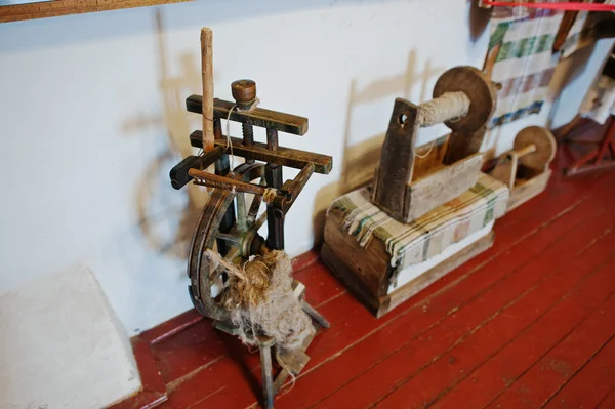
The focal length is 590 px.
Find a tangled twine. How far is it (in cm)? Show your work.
Position in the image: (264, 300)
Edge pixels: (211, 250), (297, 346)
Size in the image = √((297 − 211)² + (346 − 250)²) = 129 px
Actual size ≈ 34.9 cm
Depth = focal length × actual size / size in the image = 590 × 34.9 / 129 = 159.6 cm
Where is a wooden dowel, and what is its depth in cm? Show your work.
Position in the image: (207, 87)
Edge pixels: (206, 27), (207, 151)
Size in the image = √((207 − 206)² + (151 − 27)²) = 124 px
Actual size ≈ 28.7 cm
Depth = focal length × actual size / size in the image = 590 × 28.7 / 124 = 136.6 cm
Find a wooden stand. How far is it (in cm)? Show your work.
Position in the image: (378, 267)
Edge pixels: (323, 260), (487, 248)
Size in the image = √((487 − 323)² + (260 − 248)²) = 164 px
Actual size ≈ 57.9 cm
Depth = focal length × actual size / size in the image = 590 × 57.9 / 164 = 208.3 cm
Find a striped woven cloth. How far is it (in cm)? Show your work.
Position in the image: (423, 227)
Edge pixels: (347, 231), (505, 210)
Size in the image = √((505 − 347)² + (231 − 210)²) = 159 px
Actual size ≈ 54.5 cm
Depth = focal length × actual size / size in the image = 590 × 54.5 / 159 = 202.2 cm
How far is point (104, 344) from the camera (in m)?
1.651
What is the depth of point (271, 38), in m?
1.681
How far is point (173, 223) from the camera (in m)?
1.799
